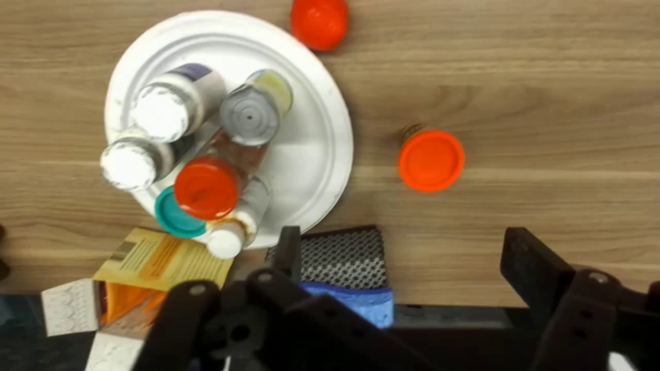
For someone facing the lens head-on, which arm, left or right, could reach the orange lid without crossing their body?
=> left
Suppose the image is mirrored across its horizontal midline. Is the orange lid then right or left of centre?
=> right
